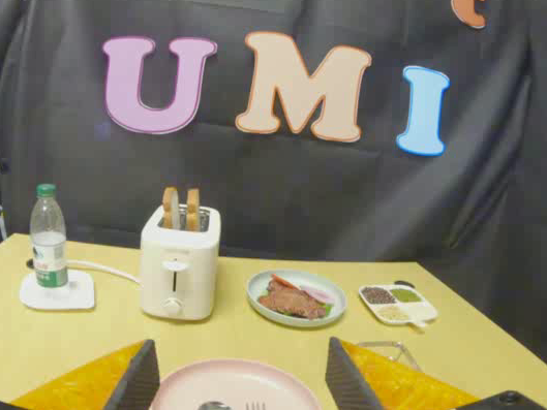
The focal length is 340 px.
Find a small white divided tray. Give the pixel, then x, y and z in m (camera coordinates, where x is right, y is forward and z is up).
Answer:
(399, 303), at (0.283, 0.687, -0.246)

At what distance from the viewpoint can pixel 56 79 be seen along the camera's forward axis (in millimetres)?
750

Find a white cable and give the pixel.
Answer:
[123,275]

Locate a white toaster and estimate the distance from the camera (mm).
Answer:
[178,265], 482 mm

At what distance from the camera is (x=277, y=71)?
33.50 inches

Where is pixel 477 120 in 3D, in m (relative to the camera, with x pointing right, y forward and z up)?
(0.683, 0.951, 0.325)

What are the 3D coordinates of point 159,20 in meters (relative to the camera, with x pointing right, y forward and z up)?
(-0.300, 0.761, 0.588)

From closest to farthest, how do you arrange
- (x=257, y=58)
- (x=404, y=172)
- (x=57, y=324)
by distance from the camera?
(x=57, y=324) → (x=257, y=58) → (x=404, y=172)

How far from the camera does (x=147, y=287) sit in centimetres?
50.3

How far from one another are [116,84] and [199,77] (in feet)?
0.749

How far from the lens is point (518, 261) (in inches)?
35.99

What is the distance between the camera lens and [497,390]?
1.294 ft

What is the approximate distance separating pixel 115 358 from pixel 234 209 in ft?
2.708

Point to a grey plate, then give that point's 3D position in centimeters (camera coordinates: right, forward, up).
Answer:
(330,290), at (12.5, 70.4, -21.1)

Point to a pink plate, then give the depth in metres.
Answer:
[237,399], 0.363 metres

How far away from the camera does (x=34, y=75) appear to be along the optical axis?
727 millimetres

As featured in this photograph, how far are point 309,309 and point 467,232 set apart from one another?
0.781 metres

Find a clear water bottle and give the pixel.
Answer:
(49,237)

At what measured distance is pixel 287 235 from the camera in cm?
97.9

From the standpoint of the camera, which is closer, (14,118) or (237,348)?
(237,348)

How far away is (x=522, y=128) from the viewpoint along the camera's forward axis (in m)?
0.948

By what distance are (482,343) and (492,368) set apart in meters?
0.094

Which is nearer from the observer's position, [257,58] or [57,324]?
[57,324]
